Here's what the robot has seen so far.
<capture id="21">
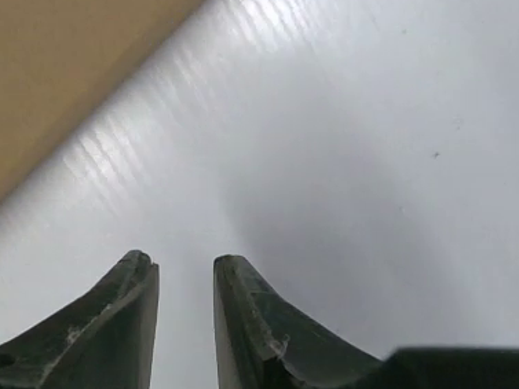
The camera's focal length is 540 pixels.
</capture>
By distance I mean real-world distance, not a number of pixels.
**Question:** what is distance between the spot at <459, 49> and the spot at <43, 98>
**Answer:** 14.2 cm

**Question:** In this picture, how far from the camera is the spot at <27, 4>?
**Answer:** 16.2 cm

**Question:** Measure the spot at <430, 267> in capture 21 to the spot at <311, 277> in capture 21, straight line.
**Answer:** 4.4 cm

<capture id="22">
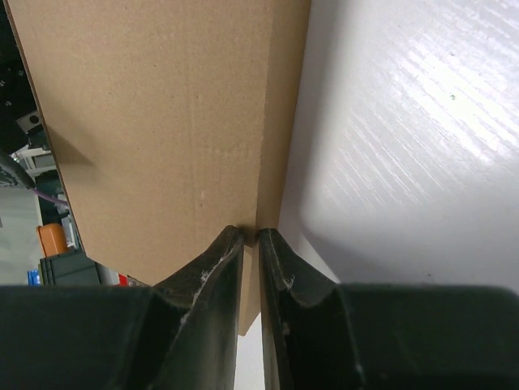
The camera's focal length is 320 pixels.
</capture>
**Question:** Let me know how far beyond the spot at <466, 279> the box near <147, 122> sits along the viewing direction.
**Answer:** 5.9 cm

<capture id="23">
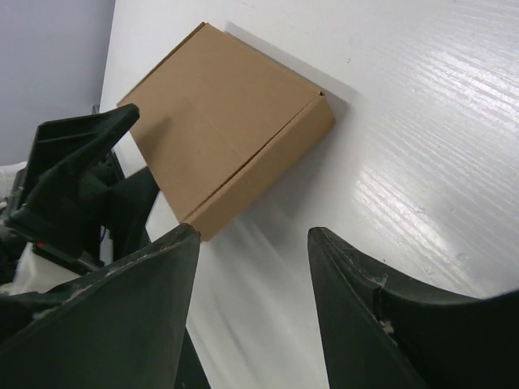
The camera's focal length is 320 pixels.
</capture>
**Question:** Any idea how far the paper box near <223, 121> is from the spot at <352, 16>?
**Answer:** 11.9 cm

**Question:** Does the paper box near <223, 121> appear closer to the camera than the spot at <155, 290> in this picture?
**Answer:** no

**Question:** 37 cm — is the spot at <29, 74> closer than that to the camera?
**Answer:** no

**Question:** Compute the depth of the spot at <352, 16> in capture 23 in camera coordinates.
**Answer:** 22.2 cm

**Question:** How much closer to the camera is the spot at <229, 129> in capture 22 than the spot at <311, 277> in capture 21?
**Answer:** 8.7 cm

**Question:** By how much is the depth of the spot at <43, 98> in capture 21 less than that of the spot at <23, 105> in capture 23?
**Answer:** 62.8 cm

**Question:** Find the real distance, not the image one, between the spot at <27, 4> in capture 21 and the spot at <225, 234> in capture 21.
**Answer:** 10.7 cm

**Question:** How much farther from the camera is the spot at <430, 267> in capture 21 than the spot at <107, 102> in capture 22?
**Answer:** 5.8 cm

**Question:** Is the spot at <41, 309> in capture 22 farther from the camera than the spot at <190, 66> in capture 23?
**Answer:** no

